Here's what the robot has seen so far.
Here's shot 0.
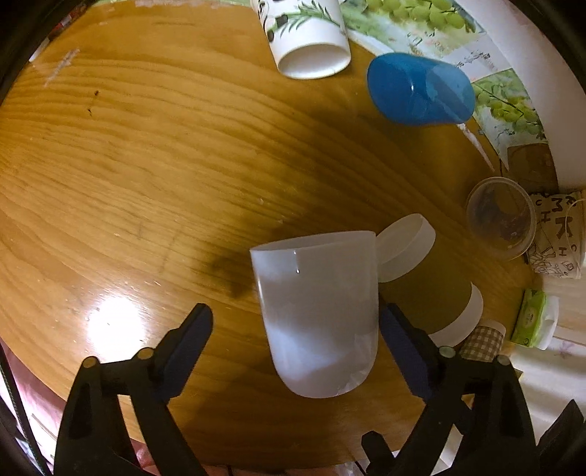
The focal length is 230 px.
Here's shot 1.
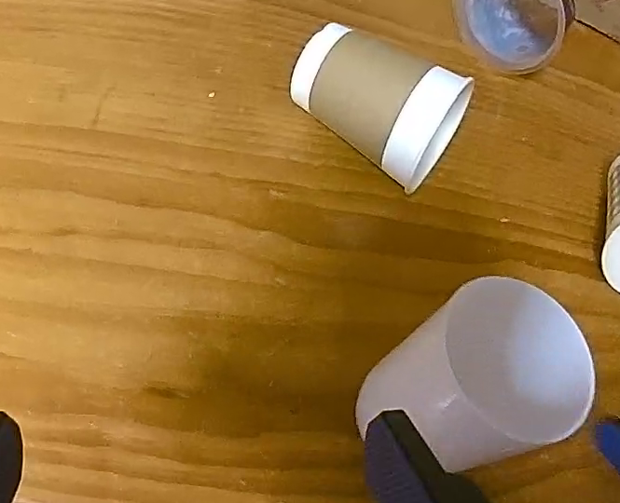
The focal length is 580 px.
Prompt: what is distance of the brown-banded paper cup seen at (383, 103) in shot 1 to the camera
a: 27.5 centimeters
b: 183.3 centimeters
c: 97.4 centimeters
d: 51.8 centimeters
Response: a

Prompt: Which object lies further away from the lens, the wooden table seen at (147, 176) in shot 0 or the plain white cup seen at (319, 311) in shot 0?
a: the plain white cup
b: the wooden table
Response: b

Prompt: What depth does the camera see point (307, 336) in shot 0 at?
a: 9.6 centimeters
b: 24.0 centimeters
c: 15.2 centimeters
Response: a

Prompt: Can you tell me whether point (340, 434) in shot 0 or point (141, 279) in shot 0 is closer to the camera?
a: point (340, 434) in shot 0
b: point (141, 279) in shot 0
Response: b

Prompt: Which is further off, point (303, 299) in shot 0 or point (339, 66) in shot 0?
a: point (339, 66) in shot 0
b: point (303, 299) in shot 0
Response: a

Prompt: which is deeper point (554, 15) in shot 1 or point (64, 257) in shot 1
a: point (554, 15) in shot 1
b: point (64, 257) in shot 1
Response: a

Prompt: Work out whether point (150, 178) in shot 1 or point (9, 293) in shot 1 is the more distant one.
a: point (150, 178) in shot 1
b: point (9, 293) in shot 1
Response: a

